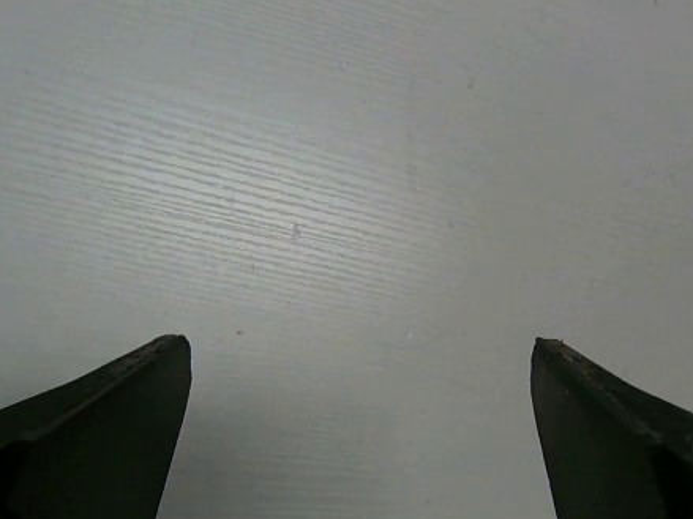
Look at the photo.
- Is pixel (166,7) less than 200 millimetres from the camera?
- no
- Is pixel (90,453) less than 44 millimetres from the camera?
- no
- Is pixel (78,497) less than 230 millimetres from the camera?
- yes
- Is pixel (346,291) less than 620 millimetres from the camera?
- yes
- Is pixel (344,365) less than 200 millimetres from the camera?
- no
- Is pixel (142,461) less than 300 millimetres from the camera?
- yes
